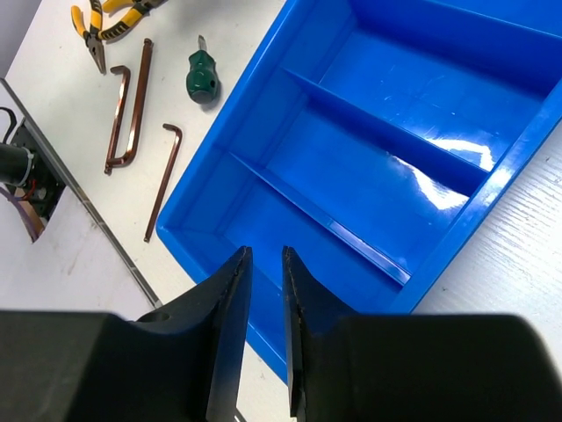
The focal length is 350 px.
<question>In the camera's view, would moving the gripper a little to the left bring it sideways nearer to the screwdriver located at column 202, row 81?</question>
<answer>yes</answer>
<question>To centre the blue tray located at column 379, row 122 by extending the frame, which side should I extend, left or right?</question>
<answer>right</answer>
